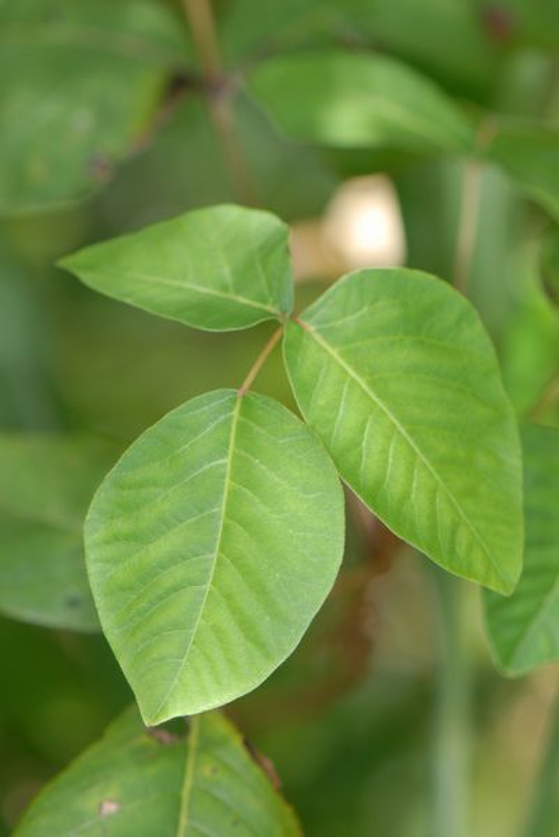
Let me know the depth of the leaf midrib located at (215, 555).
[A] 43.6 in
[B] 71.1 in
[C] 16.4 in
[D] 26.8 in
-> C
How far do you reckon pixel (137, 547) is from the leaf midrib located at (215, 555)?
[A] 0.7 in
[B] 1.3 in
-> A
Compared with pixel (137, 547), is pixel (365, 89) farther from the camera?
[A] Yes
[B] No
-> A
Which one is deeper in the image, pixel (29, 539) or the green leaf located at (213, 551)?
[A] pixel (29, 539)
[B] the green leaf located at (213, 551)
-> A
What's the distance from my viewpoint to pixel (389, 106)?
[A] 41.7 in
[B] 21.9 in
[C] 11.5 in
-> B
Measure the green leaf located at (213, 551) to pixel (365, 89), straight line.
[A] 5.2 in
[B] 3.3 in
[C] 8.0 in
-> C
What is the direct line distance between pixel (389, 106) and pixel (29, 539)?
[A] 6.7 in
[B] 1.6 in
[C] 4.1 in
[D] 2.6 in
-> A
